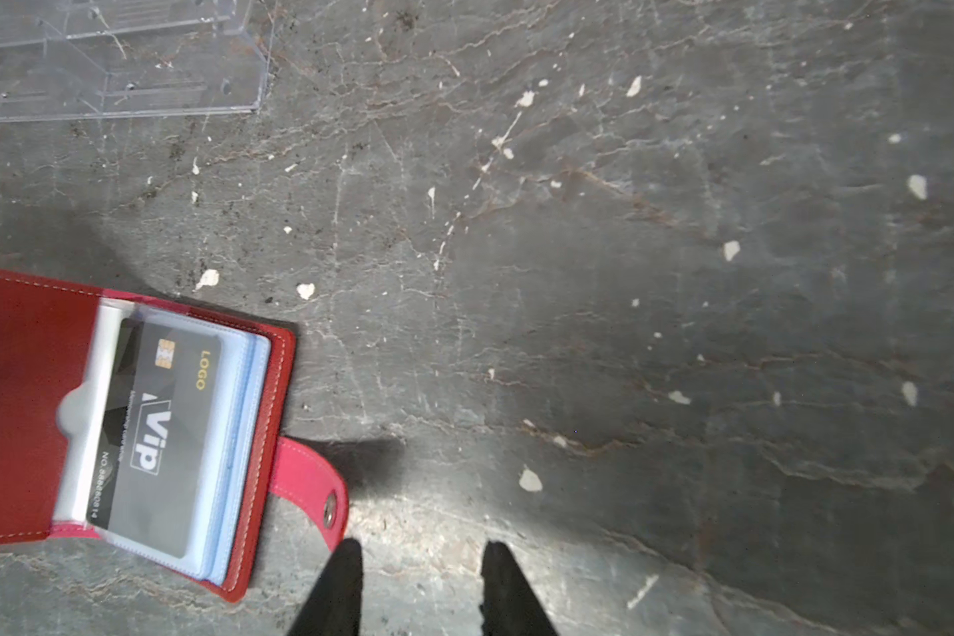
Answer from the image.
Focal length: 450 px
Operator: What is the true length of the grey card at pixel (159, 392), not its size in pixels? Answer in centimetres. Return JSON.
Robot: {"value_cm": 8.8}
